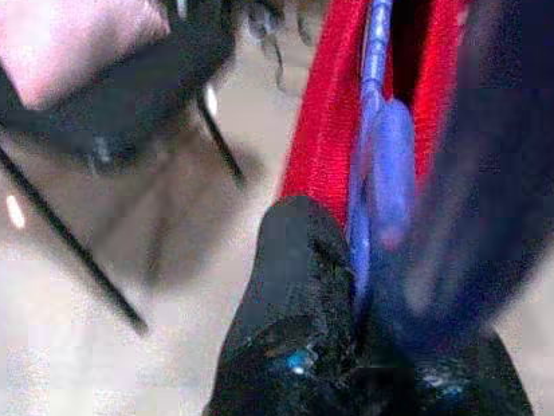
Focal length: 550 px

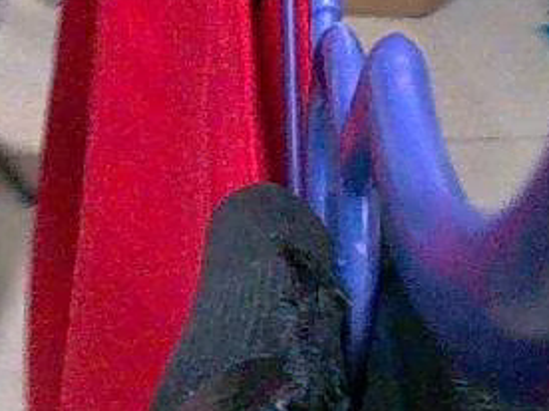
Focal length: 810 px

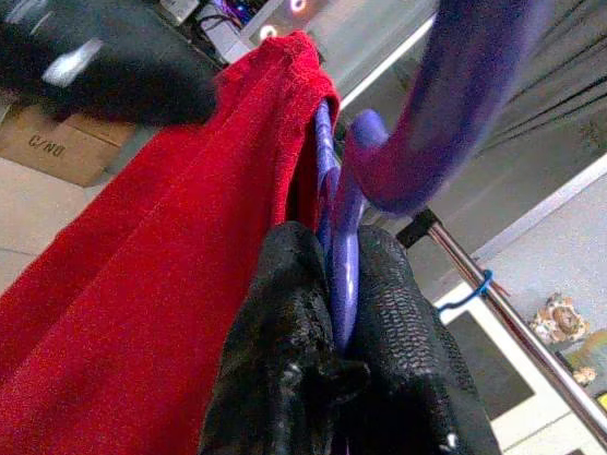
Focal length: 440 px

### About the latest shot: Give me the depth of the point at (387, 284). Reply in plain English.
It's 6.7 cm away.

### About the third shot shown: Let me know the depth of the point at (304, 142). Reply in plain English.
Maybe 12.0 cm.

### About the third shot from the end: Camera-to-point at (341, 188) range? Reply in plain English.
It's about 10.2 cm away.

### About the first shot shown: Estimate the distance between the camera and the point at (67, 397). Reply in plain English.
It's about 87.4 cm away.

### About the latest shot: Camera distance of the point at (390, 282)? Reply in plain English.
6.8 cm from the camera.

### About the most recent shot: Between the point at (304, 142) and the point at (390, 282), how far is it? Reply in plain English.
roughly 6.3 cm

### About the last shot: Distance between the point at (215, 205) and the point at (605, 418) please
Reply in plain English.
Roughly 41.7 cm in a straight line.

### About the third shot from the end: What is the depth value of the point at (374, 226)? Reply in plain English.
The point at (374, 226) sits about 7.4 cm away.

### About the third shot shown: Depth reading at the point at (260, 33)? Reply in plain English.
It's roughly 136.0 cm from the lens.

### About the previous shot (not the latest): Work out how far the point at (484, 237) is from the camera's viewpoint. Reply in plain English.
The depth is 6.6 cm.

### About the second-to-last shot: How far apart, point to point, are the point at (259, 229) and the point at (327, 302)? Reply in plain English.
It comes to 1.1 cm.

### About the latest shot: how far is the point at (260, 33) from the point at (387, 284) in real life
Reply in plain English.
144.3 cm or so.

